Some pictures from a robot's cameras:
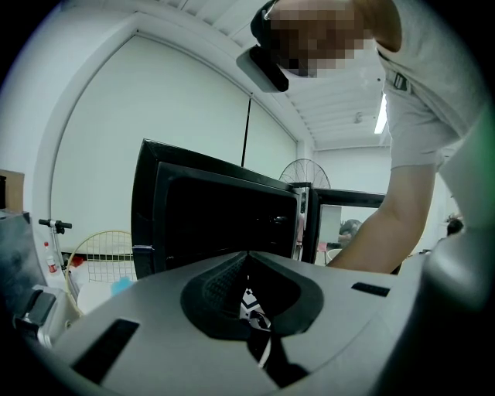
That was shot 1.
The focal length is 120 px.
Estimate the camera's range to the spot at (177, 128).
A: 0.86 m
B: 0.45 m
A: 0.86 m
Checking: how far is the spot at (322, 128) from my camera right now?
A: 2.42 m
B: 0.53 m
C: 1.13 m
A: 2.42 m
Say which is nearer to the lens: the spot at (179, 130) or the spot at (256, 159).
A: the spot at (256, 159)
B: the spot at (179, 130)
B: the spot at (179, 130)
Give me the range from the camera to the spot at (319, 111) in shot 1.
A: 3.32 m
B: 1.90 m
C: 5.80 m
B: 1.90 m
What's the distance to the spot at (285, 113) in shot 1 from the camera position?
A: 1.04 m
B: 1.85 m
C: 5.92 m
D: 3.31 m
B: 1.85 m
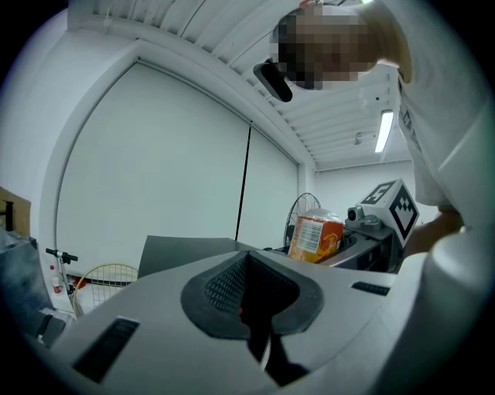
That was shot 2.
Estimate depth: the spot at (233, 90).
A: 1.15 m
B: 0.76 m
A: 1.15 m
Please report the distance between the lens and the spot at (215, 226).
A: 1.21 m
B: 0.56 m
A: 1.21 m
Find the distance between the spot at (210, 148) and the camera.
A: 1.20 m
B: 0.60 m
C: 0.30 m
A: 1.20 m
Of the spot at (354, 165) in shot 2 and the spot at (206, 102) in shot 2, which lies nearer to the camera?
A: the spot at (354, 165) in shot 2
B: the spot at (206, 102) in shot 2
B: the spot at (206, 102) in shot 2
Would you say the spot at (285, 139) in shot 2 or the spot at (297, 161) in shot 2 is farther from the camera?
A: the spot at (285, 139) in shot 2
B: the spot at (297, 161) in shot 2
B: the spot at (297, 161) in shot 2
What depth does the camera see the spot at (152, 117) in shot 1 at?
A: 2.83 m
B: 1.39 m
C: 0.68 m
C: 0.68 m
